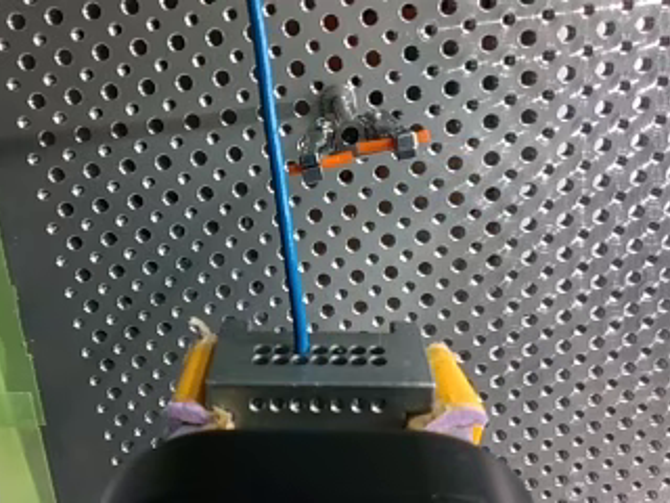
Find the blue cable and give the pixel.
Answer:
[281, 189]

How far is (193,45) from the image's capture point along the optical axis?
327mm

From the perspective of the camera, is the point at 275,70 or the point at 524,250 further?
the point at 524,250

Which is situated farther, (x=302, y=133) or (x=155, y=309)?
(x=155, y=309)

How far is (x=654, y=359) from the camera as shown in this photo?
389 millimetres

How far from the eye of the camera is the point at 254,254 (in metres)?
0.37

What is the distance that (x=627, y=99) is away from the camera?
0.34 m

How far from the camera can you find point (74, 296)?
369 mm

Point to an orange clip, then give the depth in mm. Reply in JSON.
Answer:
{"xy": [375, 145], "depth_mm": 186}

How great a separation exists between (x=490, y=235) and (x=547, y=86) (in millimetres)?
84

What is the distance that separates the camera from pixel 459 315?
0.38 metres

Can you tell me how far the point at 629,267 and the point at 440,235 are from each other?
11.1 cm

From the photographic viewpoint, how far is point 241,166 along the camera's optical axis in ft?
1.14

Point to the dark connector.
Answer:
(319, 367)

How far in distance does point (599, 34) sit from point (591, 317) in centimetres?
15.8

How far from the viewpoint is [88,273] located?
0.37 meters

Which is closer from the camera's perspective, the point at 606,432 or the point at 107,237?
the point at 107,237

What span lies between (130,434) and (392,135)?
300 mm

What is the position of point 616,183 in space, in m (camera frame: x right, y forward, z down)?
(0.155, 0.355, -0.037)

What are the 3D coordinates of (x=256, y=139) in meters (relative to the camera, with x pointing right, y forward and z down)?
(-0.043, 0.343, -0.061)
